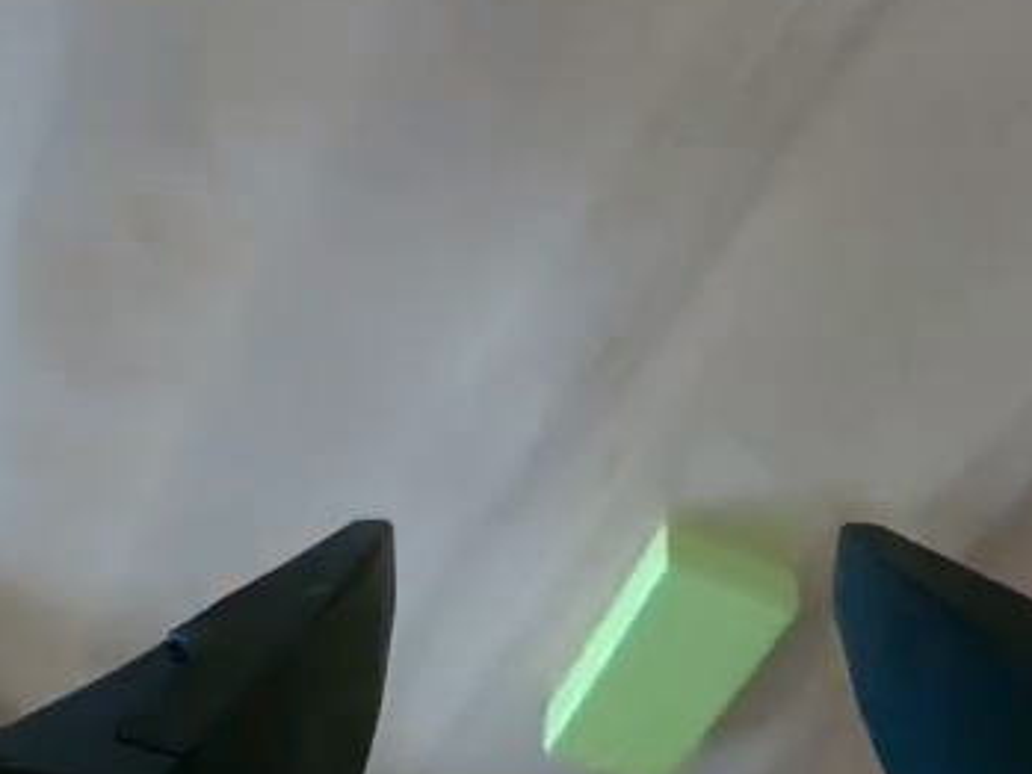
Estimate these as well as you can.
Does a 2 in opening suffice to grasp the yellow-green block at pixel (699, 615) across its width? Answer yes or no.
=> yes
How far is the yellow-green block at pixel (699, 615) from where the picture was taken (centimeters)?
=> 19.7 cm.
